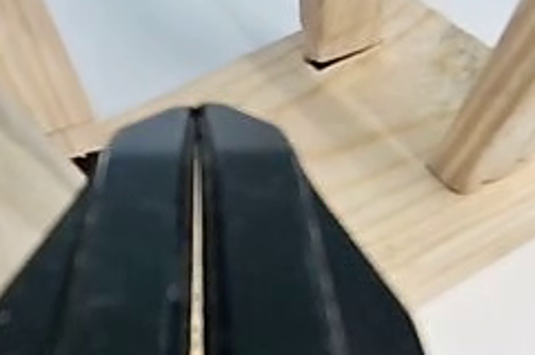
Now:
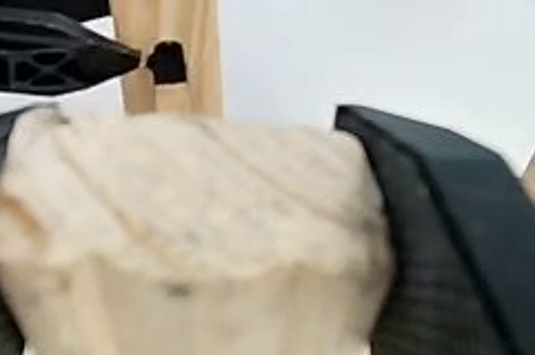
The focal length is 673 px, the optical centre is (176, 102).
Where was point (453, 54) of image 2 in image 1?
out of view
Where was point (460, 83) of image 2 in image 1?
out of view
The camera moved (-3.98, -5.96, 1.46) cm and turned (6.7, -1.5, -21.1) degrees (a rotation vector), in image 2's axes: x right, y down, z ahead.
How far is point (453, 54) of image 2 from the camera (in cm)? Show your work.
Same point in image 1: out of view, so can't triangulate
Depth: about 49.8 cm
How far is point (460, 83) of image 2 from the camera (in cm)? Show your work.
Same point in image 1: out of view, so can't triangulate
Depth: about 46.7 cm
